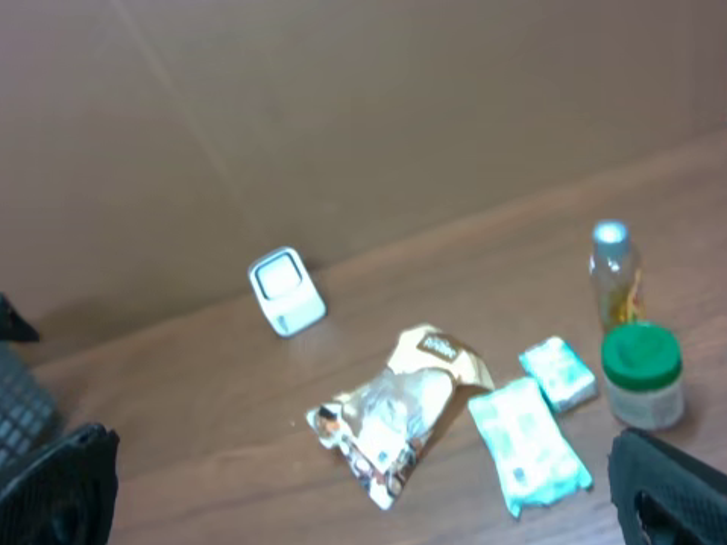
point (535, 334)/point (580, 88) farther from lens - Point (580, 88).
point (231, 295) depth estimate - 101 cm.
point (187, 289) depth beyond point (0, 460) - 26 cm.
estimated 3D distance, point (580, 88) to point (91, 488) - 82 cm.
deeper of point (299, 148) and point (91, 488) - Point (299, 148).
